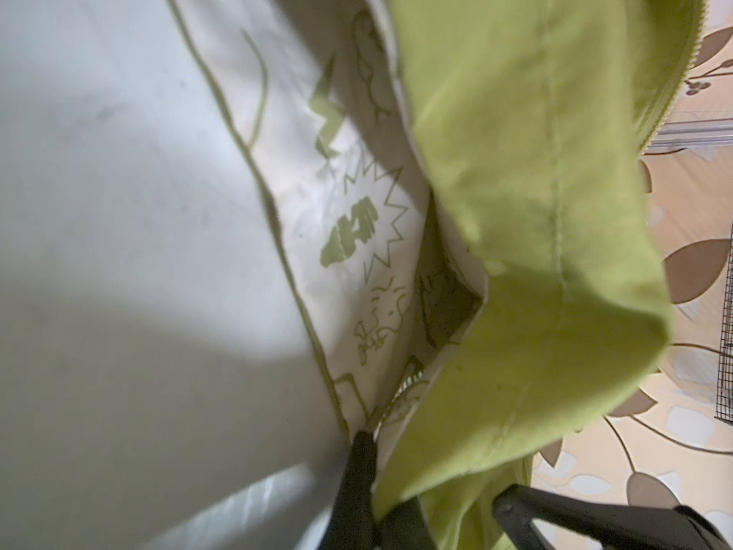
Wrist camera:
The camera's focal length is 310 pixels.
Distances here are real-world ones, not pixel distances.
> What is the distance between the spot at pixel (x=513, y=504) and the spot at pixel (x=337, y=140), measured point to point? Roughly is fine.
16 cm.
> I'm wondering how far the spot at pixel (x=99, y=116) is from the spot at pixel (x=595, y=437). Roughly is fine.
82 cm.
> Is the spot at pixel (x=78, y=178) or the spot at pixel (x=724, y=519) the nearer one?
The spot at pixel (x=78, y=178).
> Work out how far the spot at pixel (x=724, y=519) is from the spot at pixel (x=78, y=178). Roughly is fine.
88 cm.
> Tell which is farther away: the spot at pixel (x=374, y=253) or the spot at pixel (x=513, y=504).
The spot at pixel (x=513, y=504).
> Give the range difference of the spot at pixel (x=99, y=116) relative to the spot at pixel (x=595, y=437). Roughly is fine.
-56 cm.
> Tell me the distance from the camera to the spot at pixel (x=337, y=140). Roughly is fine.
6 cm.
